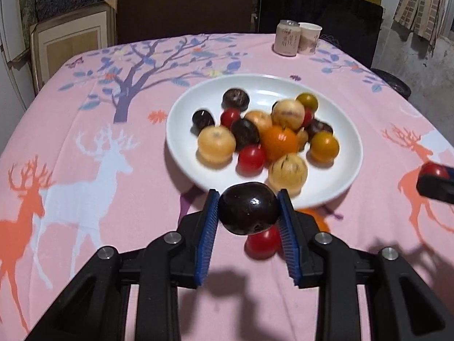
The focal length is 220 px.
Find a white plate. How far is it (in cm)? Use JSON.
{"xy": [326, 184], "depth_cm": 24.8}
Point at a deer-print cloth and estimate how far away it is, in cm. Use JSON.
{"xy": [93, 129], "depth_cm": 28.2}
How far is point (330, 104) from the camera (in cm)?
34.0
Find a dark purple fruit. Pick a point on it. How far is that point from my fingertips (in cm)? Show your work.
Where the fingertips would meet: at (246, 199), depth ~ 13.1 cm
Dark purple fruit: at (249, 207), depth ~ 10.6 cm
Ahead = object depth - fingertip depth = 10.6 - 13.1 = -2.5 cm
Right of the fingertips ~ 0.1 cm
Down from the fingertips ~ -0.2 cm
Distance = sqrt(ahead**2 + right**2 + down**2) = sqrt((-2.5)**2 + 0.1**2 + (-0.2)**2) = 2.5 cm
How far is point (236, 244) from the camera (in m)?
0.198
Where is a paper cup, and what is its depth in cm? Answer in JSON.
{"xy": [309, 30], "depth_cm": 53.2}
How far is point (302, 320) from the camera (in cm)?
14.4
